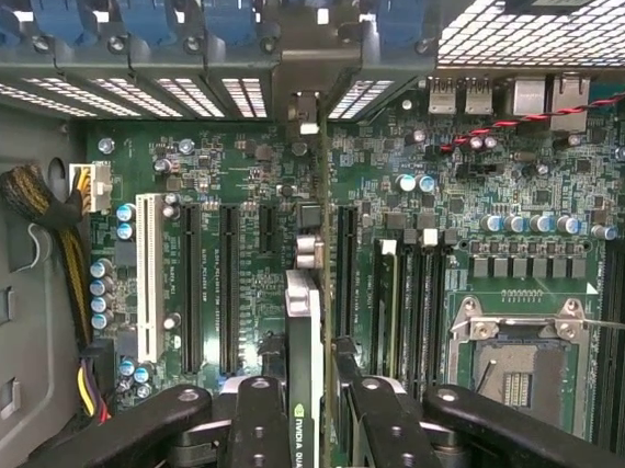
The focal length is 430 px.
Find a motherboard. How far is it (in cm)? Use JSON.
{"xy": [468, 259], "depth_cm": 23.0}
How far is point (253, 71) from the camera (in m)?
0.123
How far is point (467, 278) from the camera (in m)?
0.231
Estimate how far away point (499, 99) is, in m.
0.210
